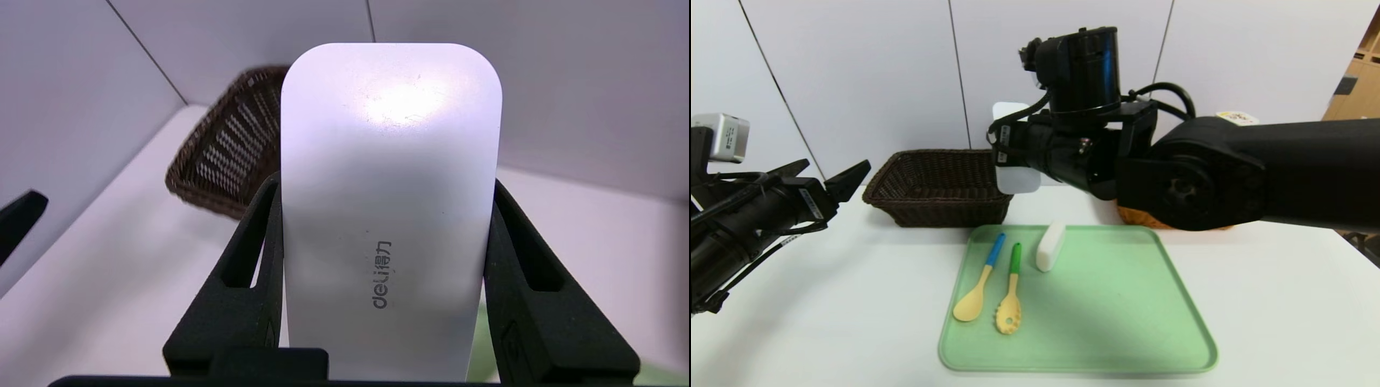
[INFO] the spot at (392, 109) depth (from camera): 0.10 m
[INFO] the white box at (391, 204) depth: 0.11 m
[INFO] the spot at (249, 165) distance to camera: 0.49 m
